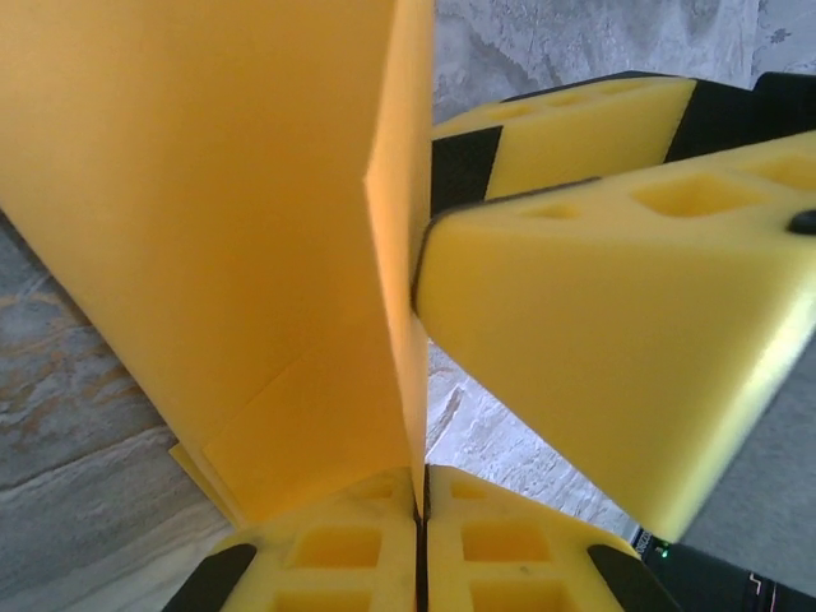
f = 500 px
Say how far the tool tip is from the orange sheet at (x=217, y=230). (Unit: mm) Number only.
59
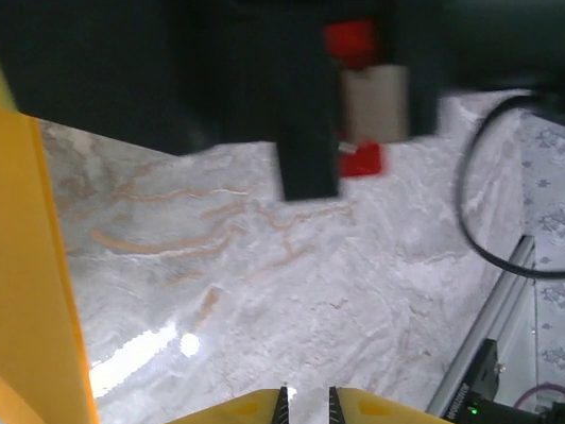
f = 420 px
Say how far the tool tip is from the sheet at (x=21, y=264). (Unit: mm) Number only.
79
